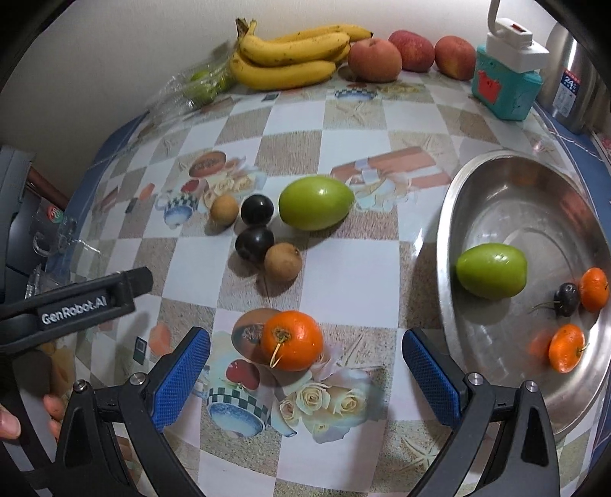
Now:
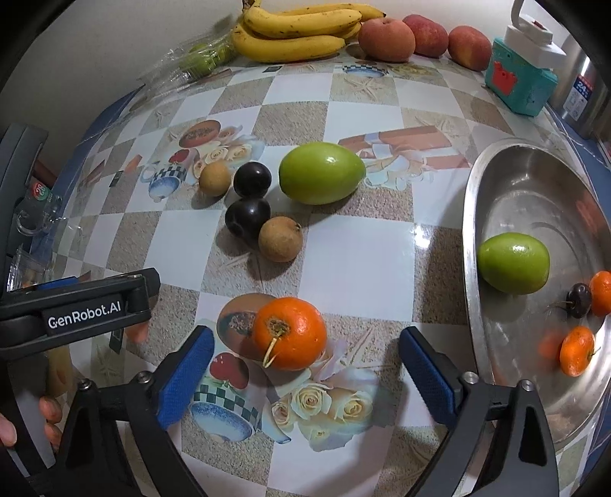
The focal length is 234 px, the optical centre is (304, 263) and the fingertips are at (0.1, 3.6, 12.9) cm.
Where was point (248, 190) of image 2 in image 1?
[254, 219]
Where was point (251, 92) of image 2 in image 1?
[252, 123]
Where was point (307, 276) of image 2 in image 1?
[306, 293]
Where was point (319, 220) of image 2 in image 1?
[316, 244]
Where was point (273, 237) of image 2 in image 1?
[277, 261]
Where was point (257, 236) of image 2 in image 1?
[263, 259]
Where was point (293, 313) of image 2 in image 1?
[294, 323]
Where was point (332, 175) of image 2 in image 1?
[324, 205]
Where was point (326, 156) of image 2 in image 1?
[318, 188]
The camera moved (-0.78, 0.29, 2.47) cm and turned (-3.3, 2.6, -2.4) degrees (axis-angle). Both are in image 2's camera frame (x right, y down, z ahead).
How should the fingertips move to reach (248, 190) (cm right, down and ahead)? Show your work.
In image 1: (254, 219)
Lens distortion: too large to triangulate
Estimated depth ≈ 15.0 cm
Right of the camera ≈ -3.8 cm
Down from the camera ≈ -4.9 cm
From the fingertips = (right, down, depth) − fingertips = (-3.8, -4.9, 15.0) − (0.1, 3.6, 12.9) = (-3.9, -8.5, 2.1) cm
Between the fingers? no
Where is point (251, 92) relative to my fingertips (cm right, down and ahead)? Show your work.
In image 1: (252, 123)
Lens distortion: too large to triangulate
Estimated depth ≈ 20.7 cm
Right of the camera ≈ -6.0 cm
Down from the camera ≈ -19.1 cm
From the fingertips = (right, down, depth) − fingertips = (-6.0, -19.1, 20.7) − (0.1, 3.6, 12.9) = (-6.1, -22.7, 7.8) cm
Between the fingers? no
